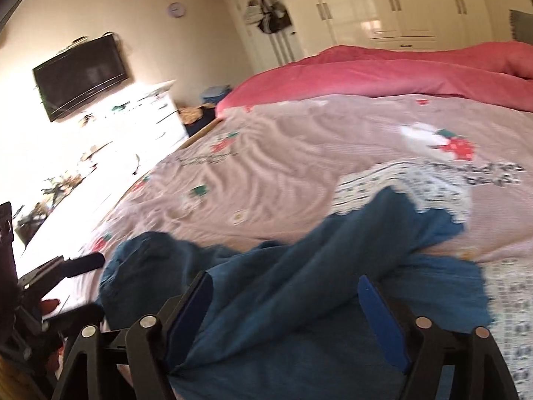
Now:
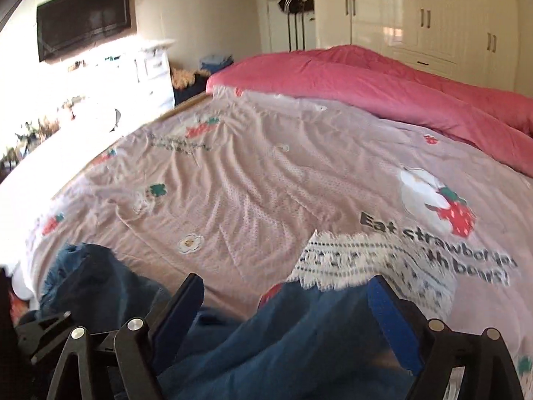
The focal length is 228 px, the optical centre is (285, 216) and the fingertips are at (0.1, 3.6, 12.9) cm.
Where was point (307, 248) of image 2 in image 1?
[338, 189]
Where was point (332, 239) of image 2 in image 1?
[356, 176]
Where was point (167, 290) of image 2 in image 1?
[228, 248]
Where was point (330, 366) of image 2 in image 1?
[379, 256]
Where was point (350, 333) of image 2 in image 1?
[388, 226]
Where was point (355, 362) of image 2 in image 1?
[400, 252]
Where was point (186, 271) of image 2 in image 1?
[241, 233]
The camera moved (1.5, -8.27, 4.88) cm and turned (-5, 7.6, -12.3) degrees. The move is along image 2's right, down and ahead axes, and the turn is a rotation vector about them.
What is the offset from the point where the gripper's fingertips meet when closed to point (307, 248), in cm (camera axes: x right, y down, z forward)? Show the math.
In image 1: (338, 189)
Lens distortion: small
With the camera's turn undone = (338, 189) rotated by (5, -7.6, 12.3) degrees = (314, 178)
Disparity in y = 178 - 248 = -70 px
Pixels from centre = 178 - 216 = -38 px
Depth = (focal length * move down - pixels from centre * move ahead) / disparity = (228 * (-8.27) - (-38) * 4.88) / (-70) = (-1885.56 - (-185.44)) / (-70) = -1700.12 / (-70) = 24.3 cm
Right of the camera = (x - centre x) * depth / focal length = (307 - 285) * 24.3 / 228 = 2.3 cm
Down from the camera = (y - centre y) * depth / focal length = (248 - 216) * 24.3 / 228 = 3.4 cm
Offset = (right, down, depth) - fingertips = (2.3, 3.4, 24.3) - (0.1, 3.6, 12.9) = (2.2, -0.2, 11.4) cm
Would the fingertips close on that exact spot? no
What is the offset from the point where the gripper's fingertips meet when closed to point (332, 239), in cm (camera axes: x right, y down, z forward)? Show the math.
In image 1: (356, 176)
Lens distortion: small
With the camera's turn undone = (356, 176) rotated by (5, -7.6, 12.3) degrees = (334, 170)
Disparity in y = 170 - 239 = -69 px
Pixels from centre = 170 - 216 = -46 px
Depth = (focal length * move down - pixels from centre * move ahead) / disparity = (228 * (-8.27) - (-46) * 4.88) / (-69) = (-1885.56 - (-224.48)) / (-69) = -1661.08 / (-69) = 24.1 cm
Right of the camera = (x - centre x) * depth / focal length = (332 - 285) * 24.1 / 228 = 5.0 cm
Down from the camera = (y - centre y) * depth / focal length = (239 - 216) * 24.1 / 228 = 2.4 cm
Offset = (right, down, depth) - fingertips = (5.0, 2.4, 24.1) - (0.1, 3.6, 12.9) = (4.9, -1.2, 11.2) cm
Would the fingertips close on that exact spot? no
